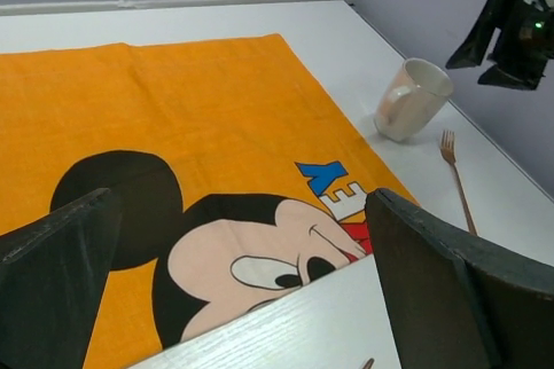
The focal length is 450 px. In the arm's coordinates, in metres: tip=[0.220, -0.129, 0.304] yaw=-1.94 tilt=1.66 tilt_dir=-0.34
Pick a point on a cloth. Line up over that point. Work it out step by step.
Cloth: at (242, 174)
Where the gripper would land: below the image
Offset right in the image ≈ 0.078 m
Offset up in the image ≈ 0.267 m
Image right, in the arm's axes = (cos(yaw), sin(yaw)) = (cos(-1.94), sin(-1.94)) = (-0.361, -0.933)
Image up, in the arm's axes = (-sin(yaw), cos(yaw)) = (0.933, -0.361)
Move = offset right × image right + offset up × image up = 0.078 × (-0.361, -0.933) + 0.267 × (0.933, -0.361) = (0.221, -0.169) m
New position = tip + move = (0.220, -0.129) + (0.221, -0.169) = (0.441, -0.298) m
Length of the move = √(0.221² + (-0.169)²) = 0.278 m
Lined up already (within 0.02 m)? 0.278 ≥ 0.02, so no
